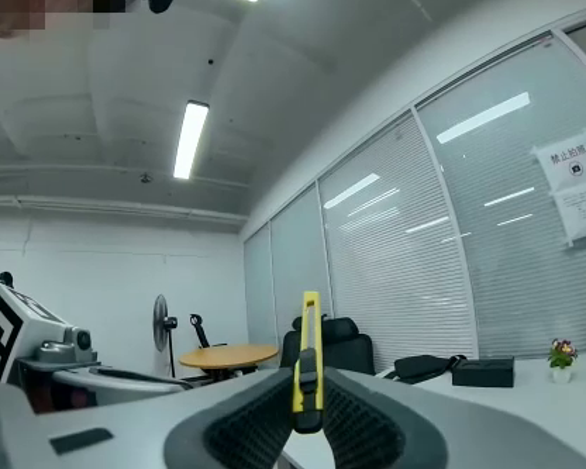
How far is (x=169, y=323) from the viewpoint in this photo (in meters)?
2.44

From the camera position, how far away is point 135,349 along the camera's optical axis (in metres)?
2.48

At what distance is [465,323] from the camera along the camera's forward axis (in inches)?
32.18

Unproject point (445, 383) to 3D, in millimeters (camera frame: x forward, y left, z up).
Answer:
(596, -616, -586)

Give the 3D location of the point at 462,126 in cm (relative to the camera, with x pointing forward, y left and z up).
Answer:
(96.3, -94.6, 66.2)

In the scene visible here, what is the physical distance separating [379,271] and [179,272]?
3.10 m

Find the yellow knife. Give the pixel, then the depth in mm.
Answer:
(309, 352), 110 mm

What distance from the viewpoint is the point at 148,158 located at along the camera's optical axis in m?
3.16

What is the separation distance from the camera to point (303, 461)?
342 millimetres

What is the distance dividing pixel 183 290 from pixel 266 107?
2925mm

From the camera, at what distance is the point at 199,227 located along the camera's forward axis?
3650 millimetres

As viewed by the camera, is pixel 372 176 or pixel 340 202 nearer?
pixel 372 176

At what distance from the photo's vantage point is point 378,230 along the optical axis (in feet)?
4.64

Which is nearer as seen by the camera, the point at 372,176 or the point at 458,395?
the point at 458,395

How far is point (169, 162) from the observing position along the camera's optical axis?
3.34m

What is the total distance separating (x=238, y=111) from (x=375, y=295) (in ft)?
9.02

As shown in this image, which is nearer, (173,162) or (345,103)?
(345,103)

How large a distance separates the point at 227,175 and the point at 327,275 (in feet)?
9.28
